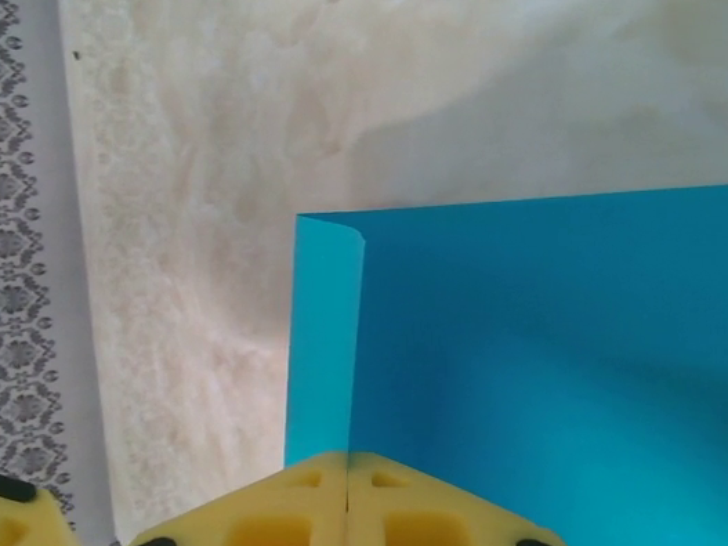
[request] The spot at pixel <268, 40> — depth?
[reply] 0.198 metres
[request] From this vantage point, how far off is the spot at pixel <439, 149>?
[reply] 0.134 metres
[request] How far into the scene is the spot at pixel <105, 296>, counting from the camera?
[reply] 0.493 metres
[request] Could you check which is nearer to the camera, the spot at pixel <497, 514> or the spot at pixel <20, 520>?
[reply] the spot at pixel <497, 514>
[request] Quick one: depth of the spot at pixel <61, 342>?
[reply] 0.587 metres
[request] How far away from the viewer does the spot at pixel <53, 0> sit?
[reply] 0.575 metres
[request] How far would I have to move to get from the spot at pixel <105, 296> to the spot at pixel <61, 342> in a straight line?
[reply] 0.145 metres
